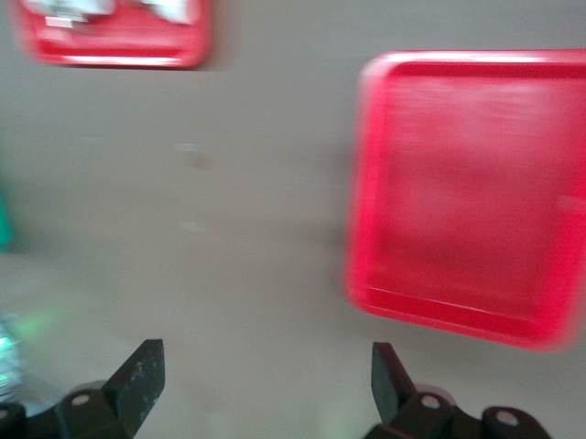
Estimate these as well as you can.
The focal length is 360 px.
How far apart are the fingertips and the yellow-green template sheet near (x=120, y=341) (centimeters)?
no yellow-green template sheet in view

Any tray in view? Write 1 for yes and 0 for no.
1

